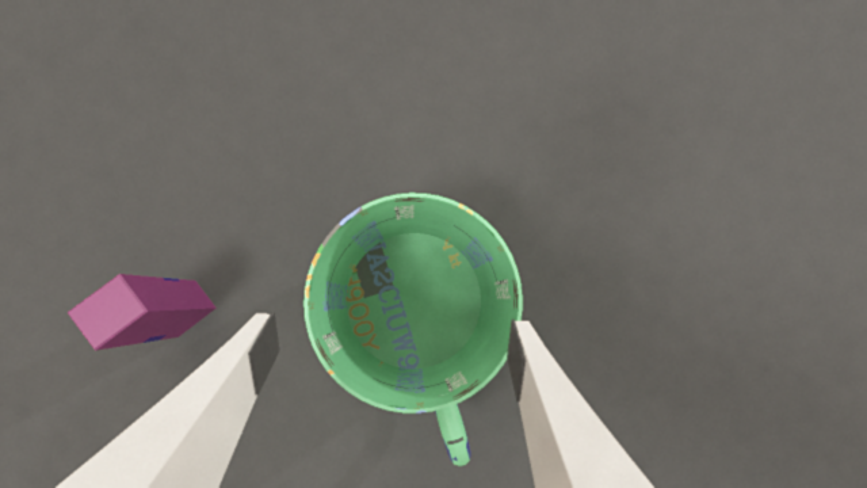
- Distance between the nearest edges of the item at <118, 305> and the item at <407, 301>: 3.0 inches
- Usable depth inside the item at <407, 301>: 4.0 inches
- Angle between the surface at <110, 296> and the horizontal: 0 degrees
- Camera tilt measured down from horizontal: 83 degrees
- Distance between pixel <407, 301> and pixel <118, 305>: 5.8 inches
